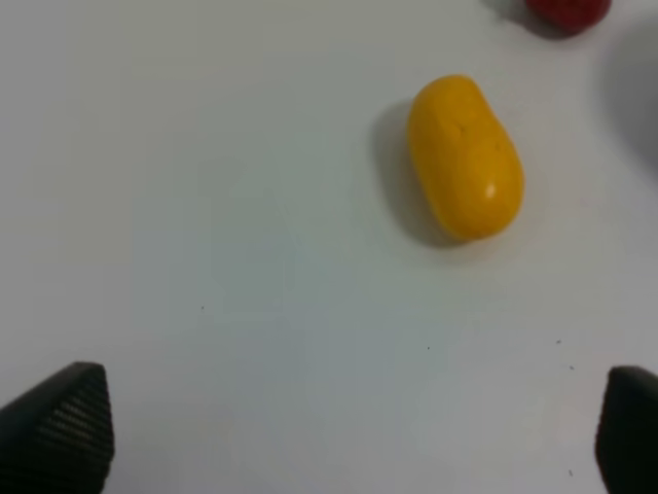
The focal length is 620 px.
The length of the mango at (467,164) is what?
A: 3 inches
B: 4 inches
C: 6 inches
B: 4 inches
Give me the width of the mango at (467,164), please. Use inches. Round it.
2 inches
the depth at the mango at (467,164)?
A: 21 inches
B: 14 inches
B: 14 inches
